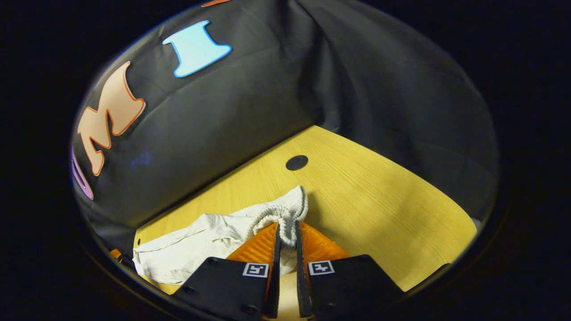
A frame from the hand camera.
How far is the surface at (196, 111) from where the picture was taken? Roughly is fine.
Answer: 12 in
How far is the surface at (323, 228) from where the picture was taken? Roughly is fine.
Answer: 7 in
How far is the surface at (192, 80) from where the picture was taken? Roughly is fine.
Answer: 10 in
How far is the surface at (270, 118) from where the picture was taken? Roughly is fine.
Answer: 15 in
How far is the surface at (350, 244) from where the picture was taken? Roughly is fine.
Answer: 5 in
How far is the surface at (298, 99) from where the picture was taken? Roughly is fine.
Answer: 15 in
